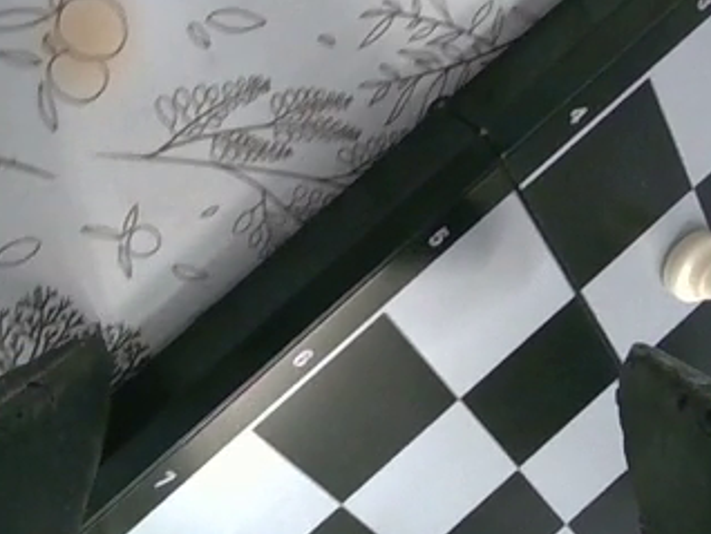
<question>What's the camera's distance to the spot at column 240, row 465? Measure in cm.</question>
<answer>Estimated at 15.6 cm.</answer>
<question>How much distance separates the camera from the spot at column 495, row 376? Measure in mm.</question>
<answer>I'd say 176 mm.</answer>
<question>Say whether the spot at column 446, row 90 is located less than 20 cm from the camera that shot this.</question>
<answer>yes</answer>
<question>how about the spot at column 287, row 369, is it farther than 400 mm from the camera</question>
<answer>no</answer>
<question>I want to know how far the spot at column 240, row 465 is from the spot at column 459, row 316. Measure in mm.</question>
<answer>Roughly 48 mm.</answer>
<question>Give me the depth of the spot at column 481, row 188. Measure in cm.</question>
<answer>Approximately 15.1 cm.</answer>
